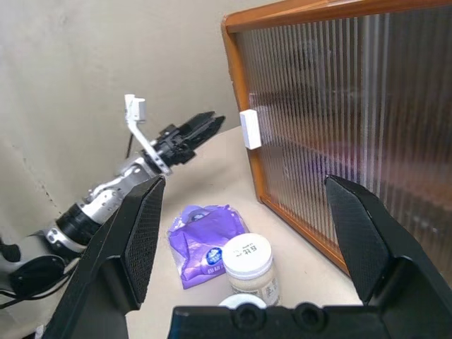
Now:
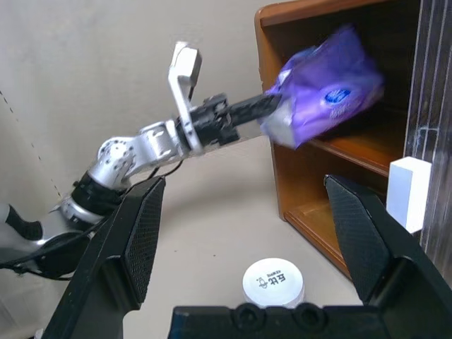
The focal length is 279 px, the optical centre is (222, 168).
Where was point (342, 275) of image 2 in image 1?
[308, 244]
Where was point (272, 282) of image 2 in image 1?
[246, 252]
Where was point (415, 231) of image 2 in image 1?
hidden
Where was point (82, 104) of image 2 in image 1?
[61, 104]
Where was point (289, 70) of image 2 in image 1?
moved
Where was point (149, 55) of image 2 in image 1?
[124, 52]
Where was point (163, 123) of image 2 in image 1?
moved
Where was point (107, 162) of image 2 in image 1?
moved
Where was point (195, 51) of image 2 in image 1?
moved
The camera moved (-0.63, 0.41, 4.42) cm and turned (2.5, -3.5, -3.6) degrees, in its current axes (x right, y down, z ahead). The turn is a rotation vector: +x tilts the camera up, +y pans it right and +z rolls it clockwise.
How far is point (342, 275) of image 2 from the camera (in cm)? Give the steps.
Match in image 1: (308, 244)
Lens distortion: small
With the camera's turn undone = (308, 244) rotated by (-2.5, 3.5, 3.6) degrees = (323, 265)
Disparity in x = 323 - 342 = -19 px
Pixels from centre = 323 - 222 = 101 px
Depth = (focal length × move right - pixels from centre × move ahead) / disparity = (279 × (-0.63) - 101 × 4.42) / (-19) = (-175.77 - 446.42) / (-19) = -622.19 / (-19) = 32.7 cm
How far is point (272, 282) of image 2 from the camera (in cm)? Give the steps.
Match in image 1: (246, 252)
Lens distortion: small
With the camera's turn undone = (246, 252) rotated by (-2.5, 3.5, 3.6) degrees = (258, 268)
Disparity in x = 258 - 272 = -14 px
Pixels from centre = 258 - 222 = 36 px
Depth = (focal length × move right - pixels from centre × move ahead) / disparity = (279 × (-0.63) - 36 × 4.42) / (-14) = (-175.77 - 159.12) / (-14) = -334.89 / (-14) = 23.9 cm
